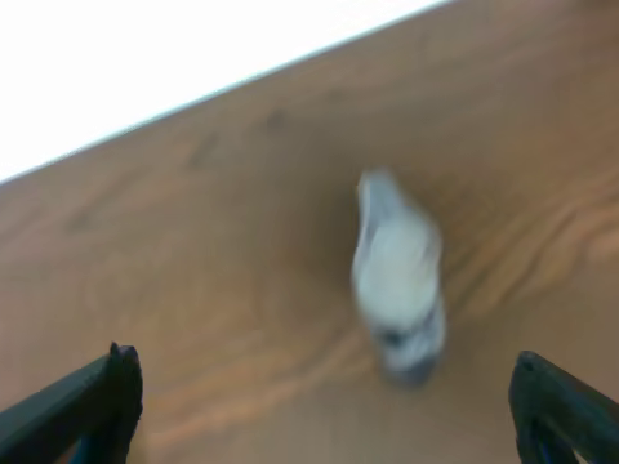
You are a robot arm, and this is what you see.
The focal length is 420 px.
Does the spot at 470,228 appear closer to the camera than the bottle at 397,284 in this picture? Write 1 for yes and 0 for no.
0

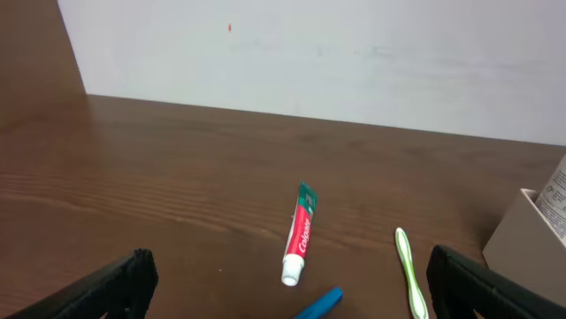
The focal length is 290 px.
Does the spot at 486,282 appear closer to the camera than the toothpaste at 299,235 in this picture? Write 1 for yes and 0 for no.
1

